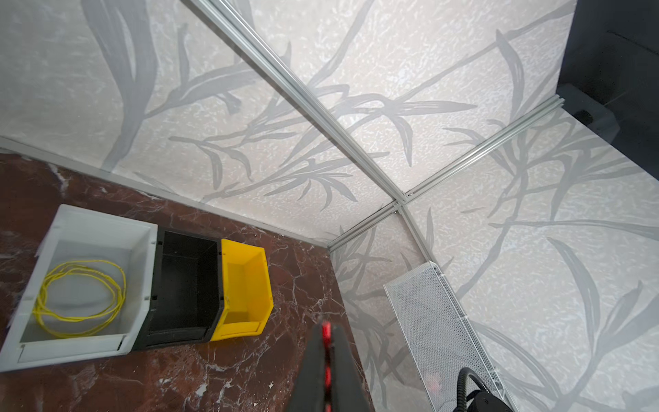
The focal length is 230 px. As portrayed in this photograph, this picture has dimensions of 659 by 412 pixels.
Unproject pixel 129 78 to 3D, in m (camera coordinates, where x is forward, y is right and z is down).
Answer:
(0.382, -0.329, -0.196)

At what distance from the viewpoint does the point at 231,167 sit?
58.4 cm

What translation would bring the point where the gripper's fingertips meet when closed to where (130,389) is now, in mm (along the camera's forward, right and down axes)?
(247, -293, 205)

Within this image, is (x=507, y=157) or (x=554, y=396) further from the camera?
(x=507, y=157)

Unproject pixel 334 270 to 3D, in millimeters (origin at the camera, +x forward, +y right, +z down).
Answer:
(1069, 29, 282)

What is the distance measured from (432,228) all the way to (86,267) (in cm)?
92.5

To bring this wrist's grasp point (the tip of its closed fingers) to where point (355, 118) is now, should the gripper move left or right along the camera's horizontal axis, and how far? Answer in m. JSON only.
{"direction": "right", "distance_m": 0.070}

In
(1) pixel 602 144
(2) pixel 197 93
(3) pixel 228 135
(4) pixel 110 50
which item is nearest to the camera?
(4) pixel 110 50

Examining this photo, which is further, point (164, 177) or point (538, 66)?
point (538, 66)

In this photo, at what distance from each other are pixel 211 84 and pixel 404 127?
49.3 centimetres

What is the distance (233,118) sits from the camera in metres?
0.492

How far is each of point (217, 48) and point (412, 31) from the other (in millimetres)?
371

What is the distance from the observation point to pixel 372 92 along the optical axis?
54.3 cm

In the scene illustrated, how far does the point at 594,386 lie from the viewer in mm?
553

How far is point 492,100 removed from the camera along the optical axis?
2.217 ft

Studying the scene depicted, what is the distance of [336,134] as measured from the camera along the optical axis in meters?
0.555

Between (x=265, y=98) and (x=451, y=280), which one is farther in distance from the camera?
(x=451, y=280)

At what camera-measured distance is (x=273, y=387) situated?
1.688ft

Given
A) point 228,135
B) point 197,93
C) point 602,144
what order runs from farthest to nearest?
point 602,144 > point 228,135 > point 197,93

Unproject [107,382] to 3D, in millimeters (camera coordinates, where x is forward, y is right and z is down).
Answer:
(327, -313, 236)

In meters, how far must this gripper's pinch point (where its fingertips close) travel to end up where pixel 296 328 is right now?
0.629

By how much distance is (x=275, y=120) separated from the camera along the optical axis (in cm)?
52.3

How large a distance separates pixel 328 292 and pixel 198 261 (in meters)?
0.494

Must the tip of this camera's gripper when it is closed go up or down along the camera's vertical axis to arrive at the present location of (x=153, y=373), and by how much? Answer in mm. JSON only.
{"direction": "down", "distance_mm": 201}

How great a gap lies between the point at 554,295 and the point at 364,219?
24.65 inches

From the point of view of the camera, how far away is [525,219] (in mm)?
718

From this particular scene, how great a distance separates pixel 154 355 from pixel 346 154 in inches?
23.02
